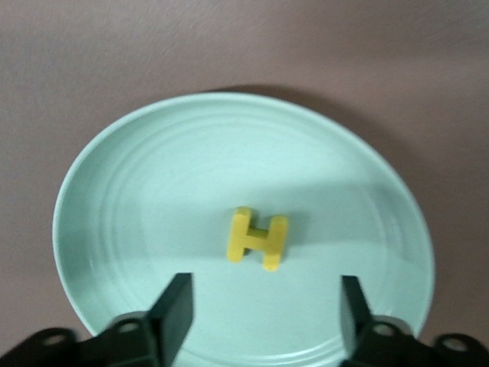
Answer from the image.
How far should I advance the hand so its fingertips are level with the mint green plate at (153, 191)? 4.5 cm
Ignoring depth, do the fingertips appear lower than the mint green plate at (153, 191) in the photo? yes
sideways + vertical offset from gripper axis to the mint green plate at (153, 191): 6.5 cm left / 4.2 cm up
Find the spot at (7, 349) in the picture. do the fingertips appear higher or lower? higher
